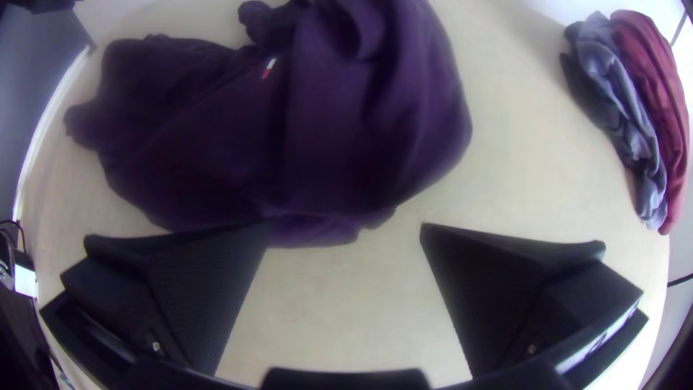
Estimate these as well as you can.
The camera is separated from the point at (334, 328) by 11.3 cm.
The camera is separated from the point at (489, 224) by 13.1 cm.
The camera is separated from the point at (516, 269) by 4.7 cm.
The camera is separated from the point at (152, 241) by 4.7 cm.
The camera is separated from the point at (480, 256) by 6.3 cm.
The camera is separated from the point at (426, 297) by 11.8 cm.
